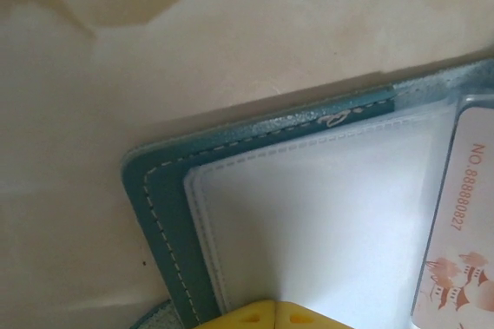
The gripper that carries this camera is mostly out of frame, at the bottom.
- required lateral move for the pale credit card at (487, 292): right
